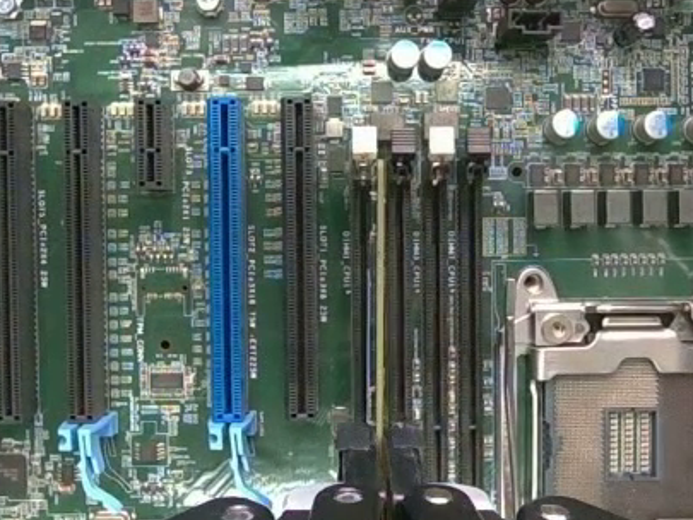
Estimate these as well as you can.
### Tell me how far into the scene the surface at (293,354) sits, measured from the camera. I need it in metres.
Roughly 0.190 metres from the viewpoint.

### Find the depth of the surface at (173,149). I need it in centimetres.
Its depth is about 19.3 centimetres.

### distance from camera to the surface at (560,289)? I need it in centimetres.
It's about 19.7 centimetres away.

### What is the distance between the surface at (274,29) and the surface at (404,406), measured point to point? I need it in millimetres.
Close to 115 millimetres.

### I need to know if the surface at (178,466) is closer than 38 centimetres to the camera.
Yes

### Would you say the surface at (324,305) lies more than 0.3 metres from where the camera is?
No

